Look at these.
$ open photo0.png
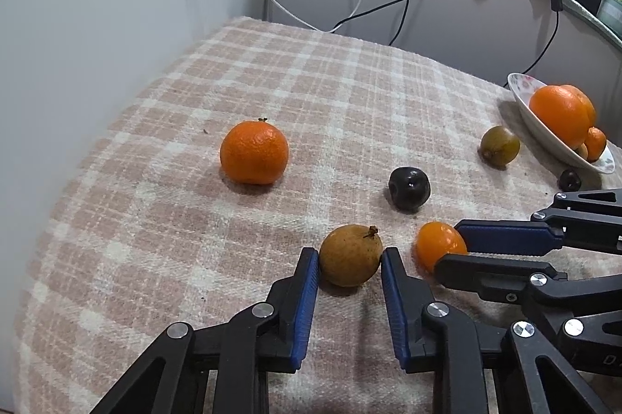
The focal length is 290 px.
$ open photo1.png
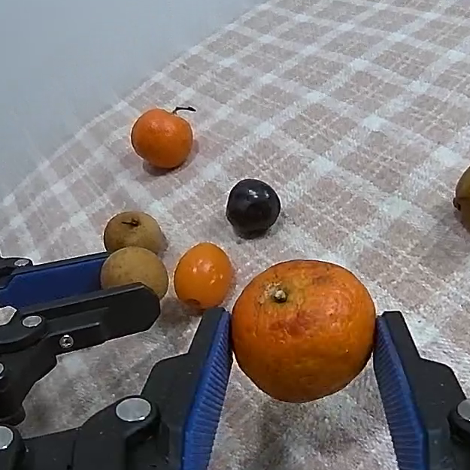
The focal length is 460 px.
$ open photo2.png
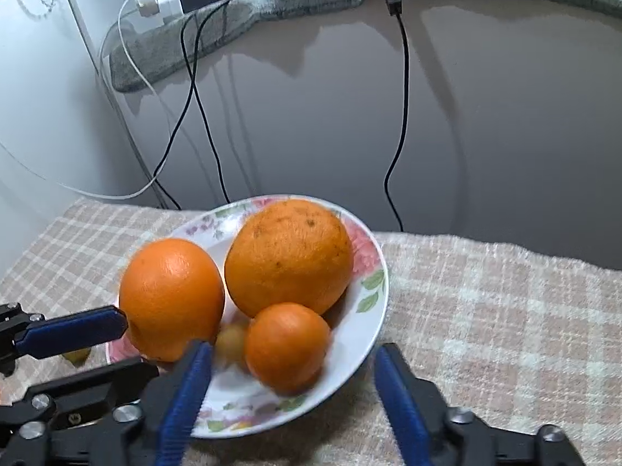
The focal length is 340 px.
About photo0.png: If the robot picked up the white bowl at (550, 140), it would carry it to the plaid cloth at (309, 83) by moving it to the left in the frame.
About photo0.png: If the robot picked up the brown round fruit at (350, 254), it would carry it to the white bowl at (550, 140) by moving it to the right in the frame.
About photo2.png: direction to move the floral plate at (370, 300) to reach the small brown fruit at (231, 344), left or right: left
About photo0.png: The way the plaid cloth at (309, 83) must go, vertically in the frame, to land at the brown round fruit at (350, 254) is down.
